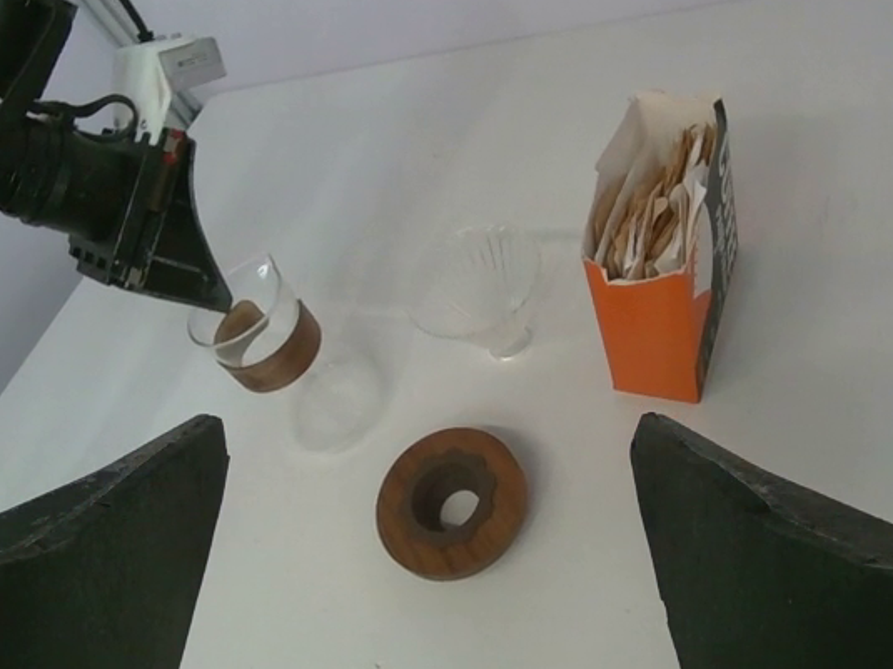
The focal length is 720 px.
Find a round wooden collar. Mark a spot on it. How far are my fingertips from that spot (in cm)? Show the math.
Where the fingertips would meet: pixel (429, 431), depth ≈ 14.9 cm
Round wooden collar: pixel (458, 461), depth ≈ 46.2 cm
Ahead = object depth − fingertip depth = 46.2 − 14.9 = 31.3 cm
Right of the fingertips ≈ 1.5 cm
Down from the fingertips ≈ 5.5 cm
Total distance = √(ahead² + right² + down²) = √(31.3² + 1.5² + 5.5²) = 31.8 cm
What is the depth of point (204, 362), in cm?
67.5
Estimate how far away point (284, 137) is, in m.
0.859
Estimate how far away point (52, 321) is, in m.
0.914
